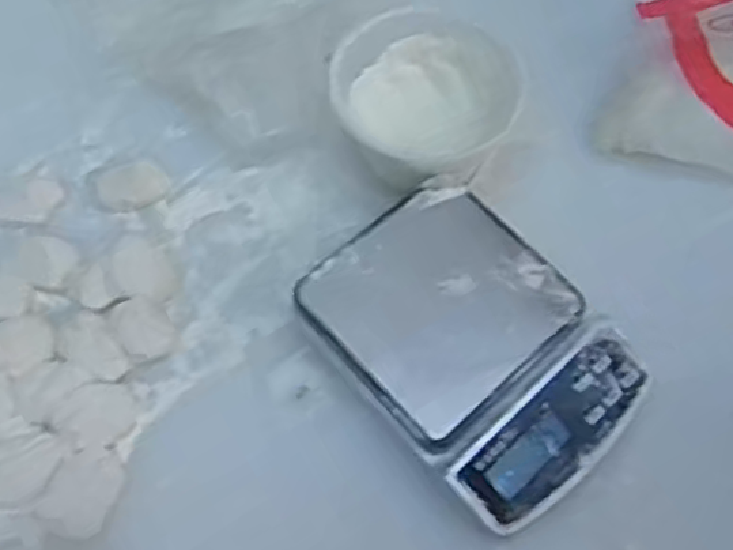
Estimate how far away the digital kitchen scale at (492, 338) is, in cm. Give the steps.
Edge pixels: (367, 226), (587, 474)
Physical size ≈ 22.9 cm
Size in pixels = √((587 − 367)² + (474 − 226)²) = 332 px
Focal length ≈ 870 px
Distance from the camera = focal length × physical size ÷ size in pixels = 870 × 22.9 ÷ 332 = 60.0 cm
